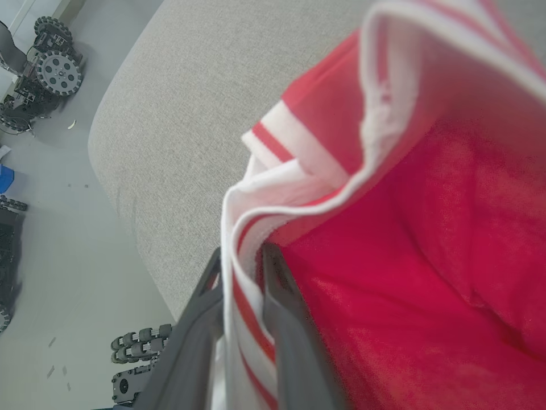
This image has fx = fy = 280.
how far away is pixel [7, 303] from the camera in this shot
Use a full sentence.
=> In this image, the depth of pixel [7, 303] is roughly 0.960 meters.
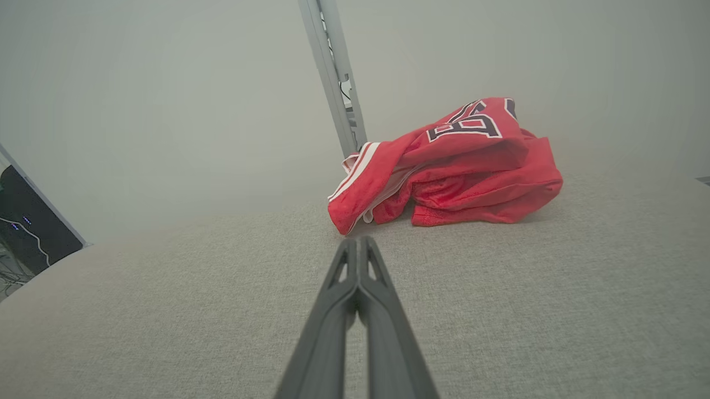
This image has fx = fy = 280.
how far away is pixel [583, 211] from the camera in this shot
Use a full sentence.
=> In this image, the depth of pixel [583, 211] is roughly 0.251 meters.
